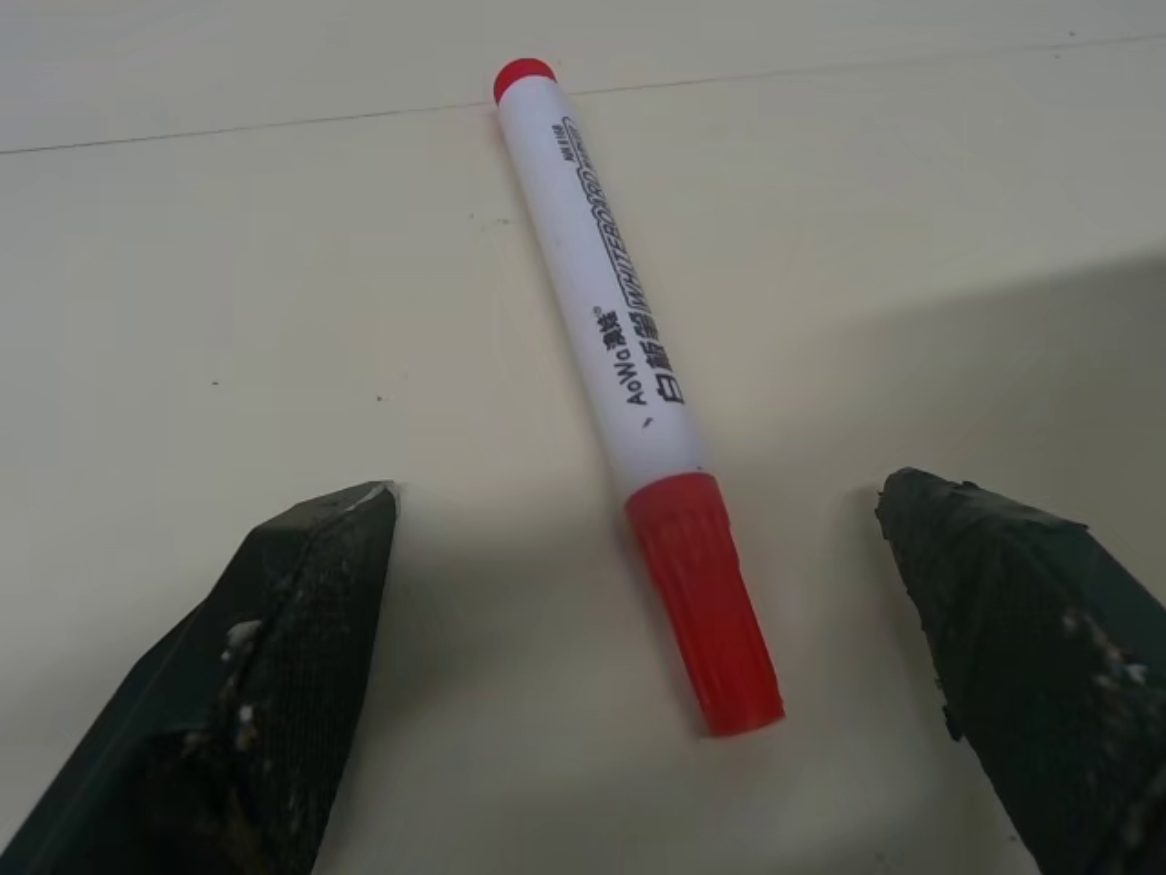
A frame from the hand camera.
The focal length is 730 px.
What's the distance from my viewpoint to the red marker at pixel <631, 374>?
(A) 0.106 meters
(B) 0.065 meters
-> A
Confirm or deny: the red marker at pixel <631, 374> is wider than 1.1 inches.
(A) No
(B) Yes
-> A
